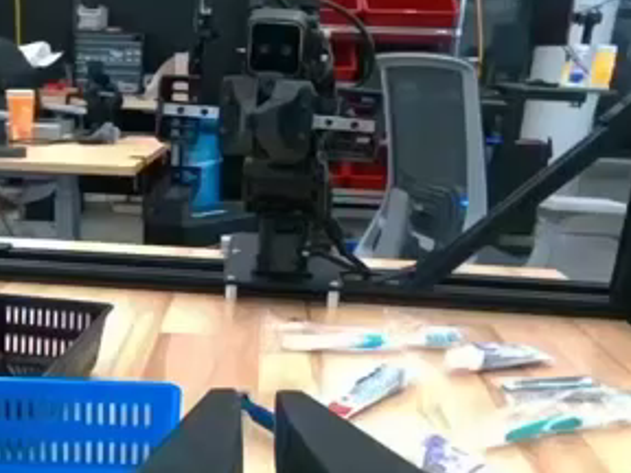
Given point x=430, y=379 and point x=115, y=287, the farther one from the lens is point x=115, y=287.
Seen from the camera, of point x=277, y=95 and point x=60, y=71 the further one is point x=60, y=71.
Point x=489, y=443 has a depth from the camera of 50.1 centimeters.
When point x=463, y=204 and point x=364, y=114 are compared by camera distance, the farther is point x=463, y=204.
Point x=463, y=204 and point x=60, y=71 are 290.9 centimeters apart.
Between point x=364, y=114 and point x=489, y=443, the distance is 28.8 centimeters.
